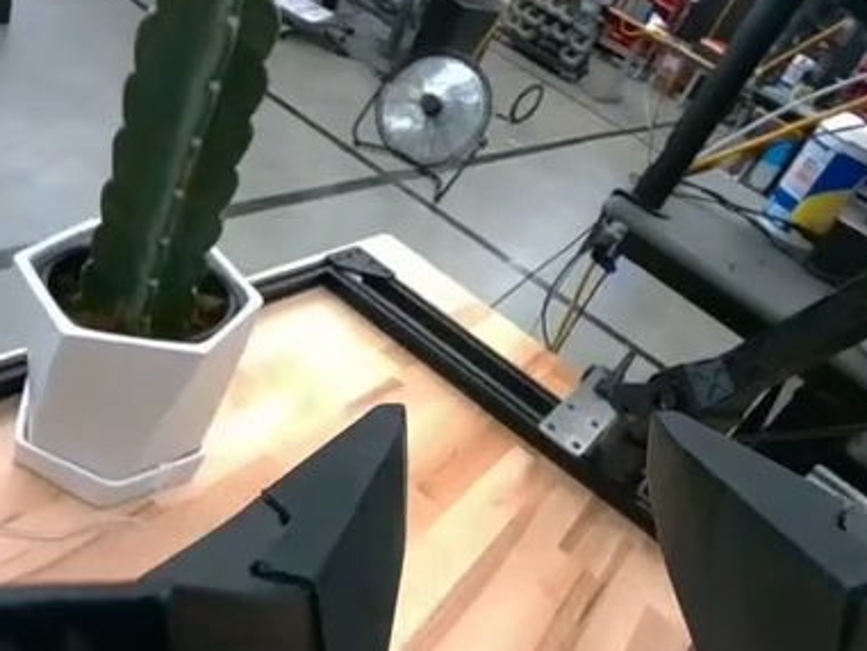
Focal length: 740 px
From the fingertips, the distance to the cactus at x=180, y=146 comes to 0.34 m.
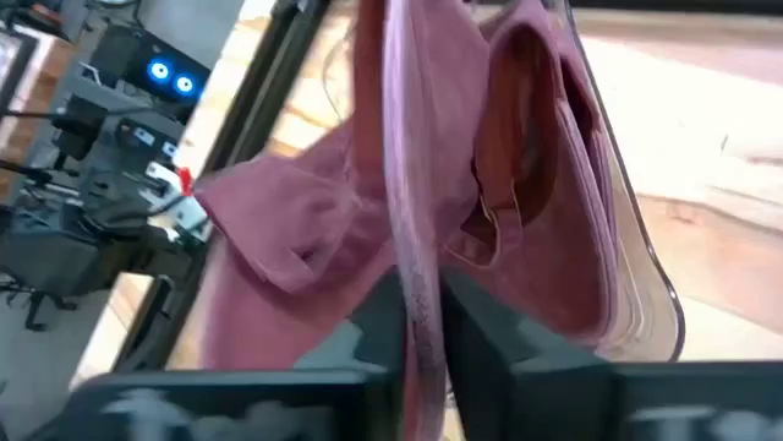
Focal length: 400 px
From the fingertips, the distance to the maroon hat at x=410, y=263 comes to 0.03 m.
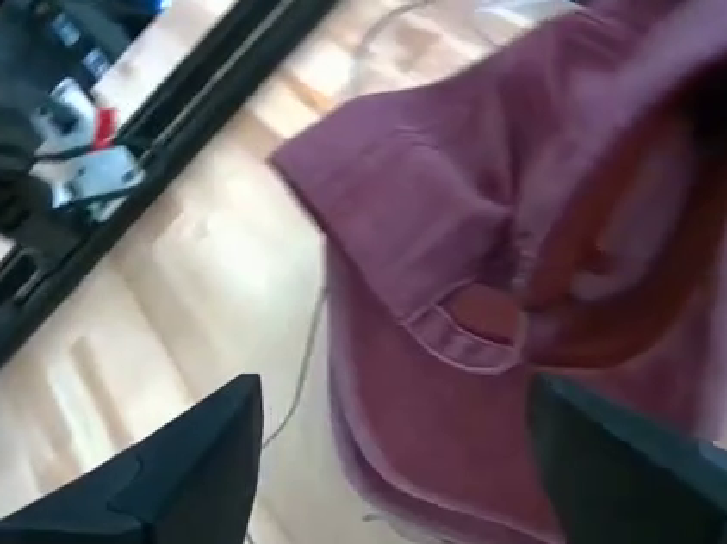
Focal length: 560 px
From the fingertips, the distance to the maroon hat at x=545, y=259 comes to 0.10 m.
